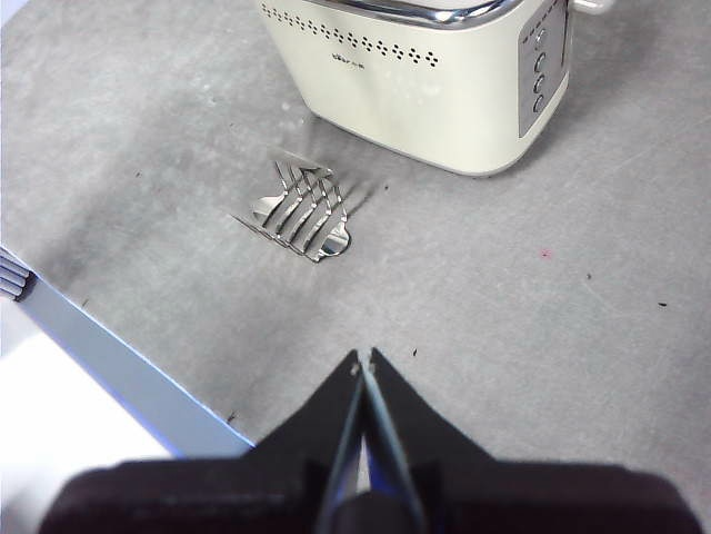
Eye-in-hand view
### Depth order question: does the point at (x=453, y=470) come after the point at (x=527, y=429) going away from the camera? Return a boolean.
false

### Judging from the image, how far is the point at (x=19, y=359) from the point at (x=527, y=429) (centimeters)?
around 49.5 cm

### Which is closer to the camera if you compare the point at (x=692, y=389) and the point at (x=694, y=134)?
the point at (x=692, y=389)

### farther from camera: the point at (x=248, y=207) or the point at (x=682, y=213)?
the point at (x=248, y=207)

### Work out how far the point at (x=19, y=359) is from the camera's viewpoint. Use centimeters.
around 51.5 cm

